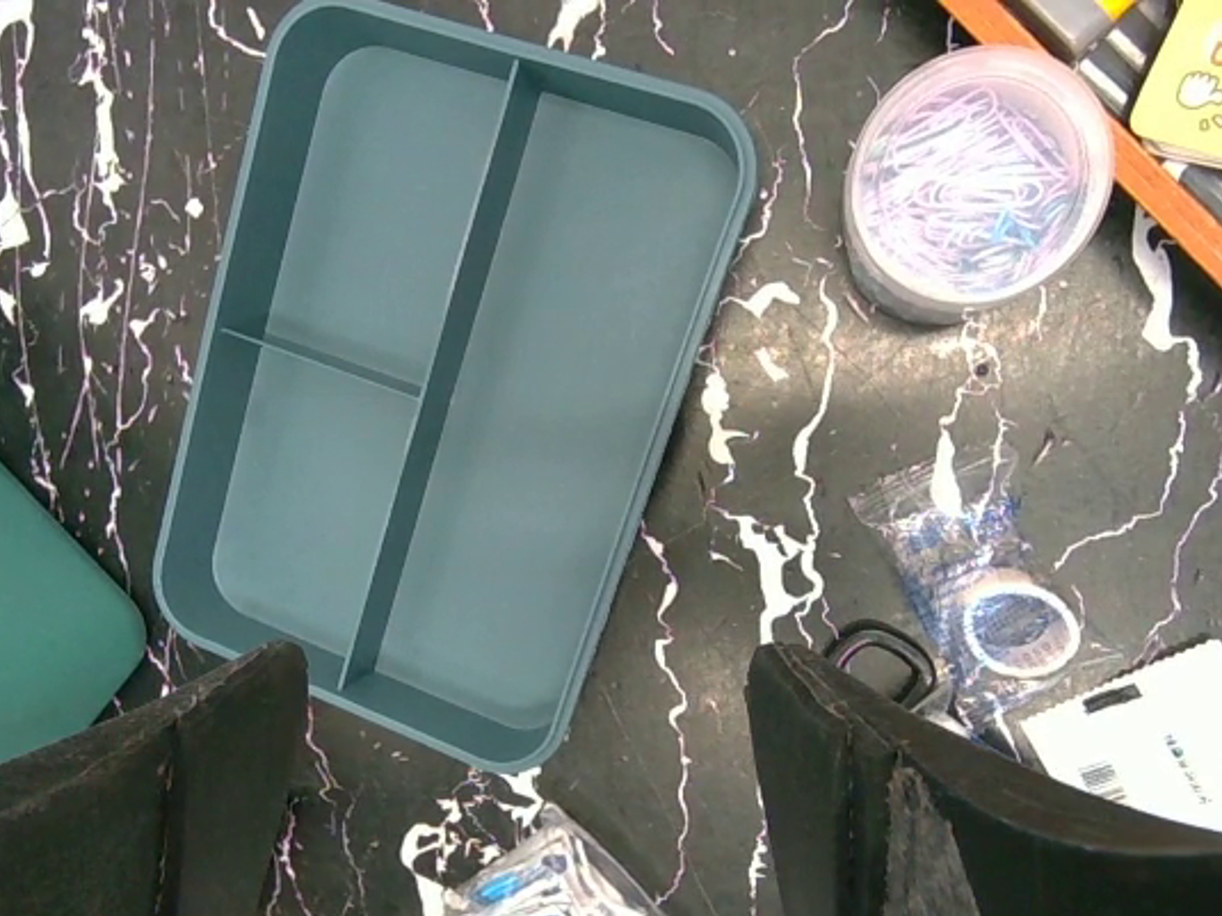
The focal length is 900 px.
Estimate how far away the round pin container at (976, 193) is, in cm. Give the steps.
Physical span ~ 5.8 cm
Opposite edges: (916, 69), (1025, 288)
Span in pixels = sqrt((1025 - 916)**2 + (288 - 69)**2) = 245 px
Distance from the camera = focal length * physical span / span in pixels = 900 * 5.8 / 245 = 21.3 cm
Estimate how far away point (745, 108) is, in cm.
27.0
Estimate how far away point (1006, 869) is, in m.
0.066
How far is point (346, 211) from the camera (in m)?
0.302
